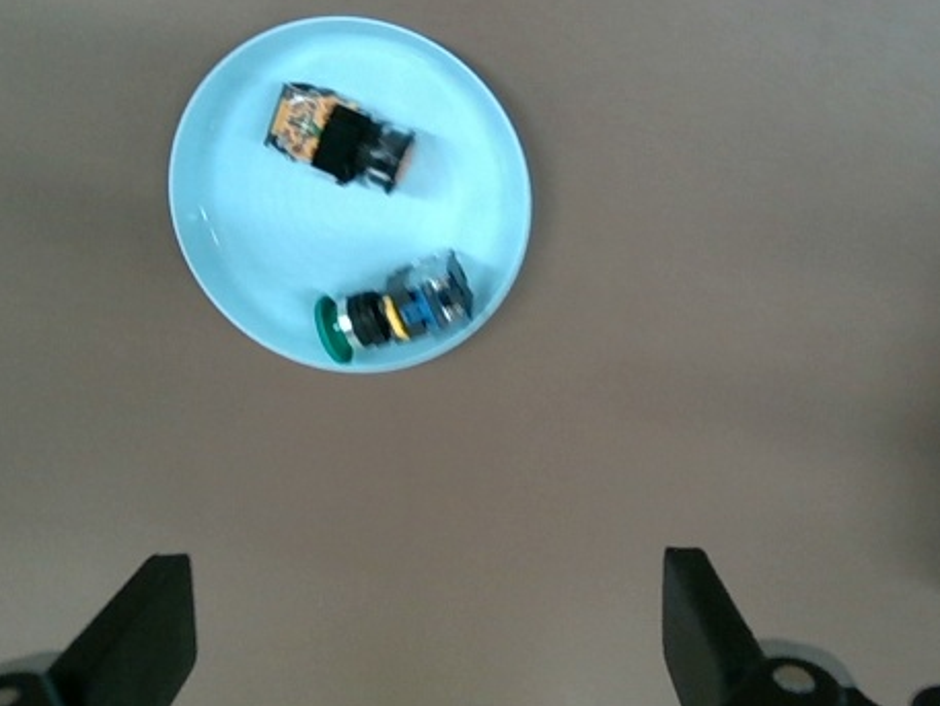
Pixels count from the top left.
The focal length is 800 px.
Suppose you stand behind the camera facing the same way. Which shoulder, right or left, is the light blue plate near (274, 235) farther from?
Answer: Right.
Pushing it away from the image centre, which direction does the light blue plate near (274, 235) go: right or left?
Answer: Left.
